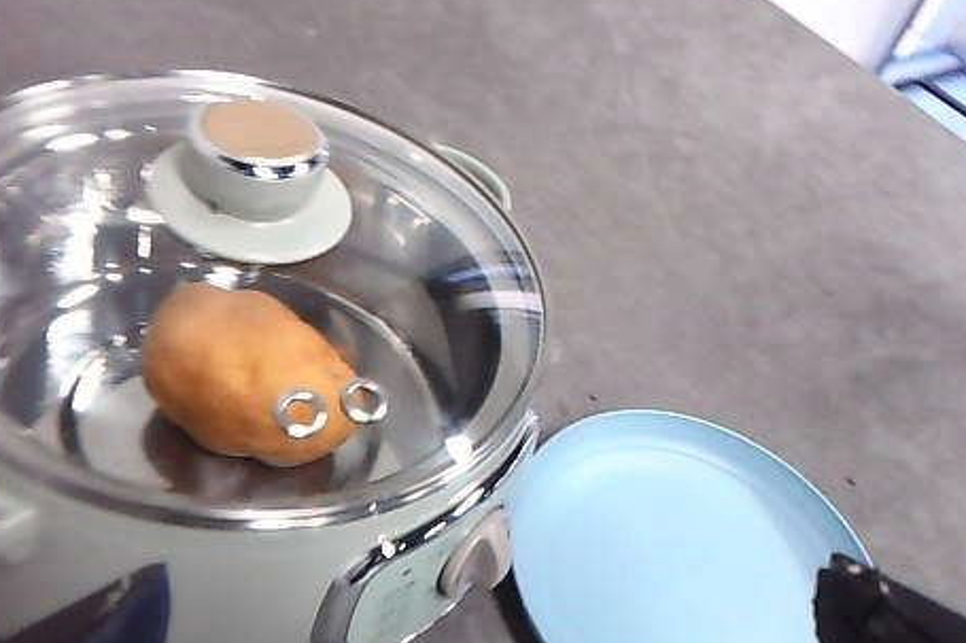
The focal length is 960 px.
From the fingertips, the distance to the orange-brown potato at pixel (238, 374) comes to 10.4 inches.
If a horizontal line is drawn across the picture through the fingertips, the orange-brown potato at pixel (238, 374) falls above it.
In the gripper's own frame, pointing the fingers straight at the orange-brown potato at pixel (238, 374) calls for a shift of 4.0 inches to the left and 2.0 inches down.
